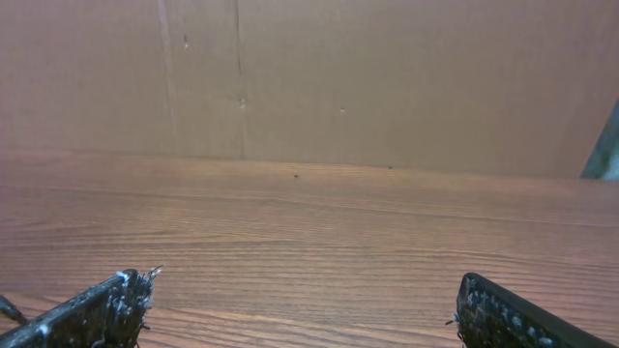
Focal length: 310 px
Tell me the distance from the viewpoint to point (61,19). [centimetres] Round it.
about 57 cm
Tell me the distance between point (189,124) and point (61,19). [centimetres] Round it.
about 29 cm
Estimate how far from the lens point (220,137) is. [centimetres] Round it.
about 64 cm
What's the depth to point (31,270)? [centimetres] Round it.
about 35 cm
